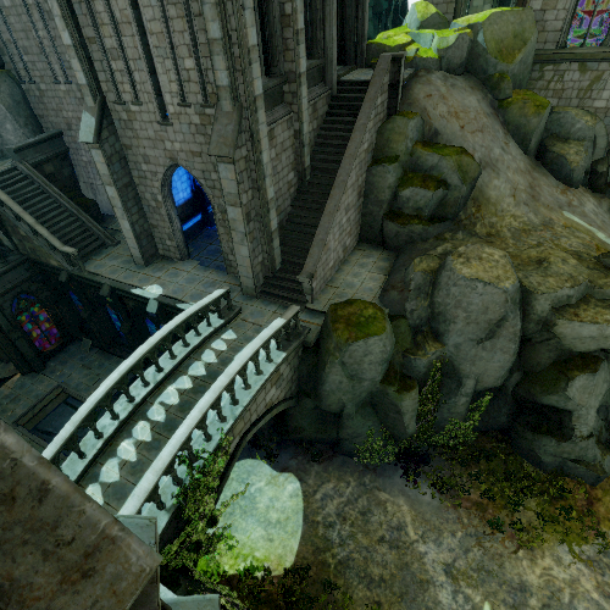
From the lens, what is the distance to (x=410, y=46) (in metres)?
19.9

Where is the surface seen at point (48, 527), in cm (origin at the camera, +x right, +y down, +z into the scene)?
(-146, 126, 205)

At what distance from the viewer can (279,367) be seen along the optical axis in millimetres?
13405

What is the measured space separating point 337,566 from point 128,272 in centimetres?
1572

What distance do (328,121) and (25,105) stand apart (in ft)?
58.0

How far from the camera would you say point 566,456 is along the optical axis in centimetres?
1533

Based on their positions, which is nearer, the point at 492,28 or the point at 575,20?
the point at 492,28

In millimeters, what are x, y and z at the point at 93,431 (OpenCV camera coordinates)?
(-6139, 3659, 10692)

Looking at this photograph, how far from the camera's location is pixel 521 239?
673 inches

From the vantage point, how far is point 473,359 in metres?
14.8

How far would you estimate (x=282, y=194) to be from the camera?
53.9 feet

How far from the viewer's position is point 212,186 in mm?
15521

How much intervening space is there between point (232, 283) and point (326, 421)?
7.34 metres

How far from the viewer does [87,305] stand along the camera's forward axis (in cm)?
2110

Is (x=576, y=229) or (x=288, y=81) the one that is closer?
(x=288, y=81)

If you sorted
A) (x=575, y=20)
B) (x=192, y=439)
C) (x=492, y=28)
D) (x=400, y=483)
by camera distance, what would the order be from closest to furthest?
(x=192, y=439), (x=400, y=483), (x=492, y=28), (x=575, y=20)

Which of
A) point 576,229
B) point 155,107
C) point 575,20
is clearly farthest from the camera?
point 575,20

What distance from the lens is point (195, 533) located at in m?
9.76

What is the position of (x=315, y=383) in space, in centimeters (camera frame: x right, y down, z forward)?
(35, 306, 1498)

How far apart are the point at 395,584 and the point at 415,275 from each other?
1103 cm

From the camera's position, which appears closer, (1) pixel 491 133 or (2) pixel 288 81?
(2) pixel 288 81

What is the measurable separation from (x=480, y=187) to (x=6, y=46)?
25.8 metres

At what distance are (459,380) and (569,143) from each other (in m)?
14.0
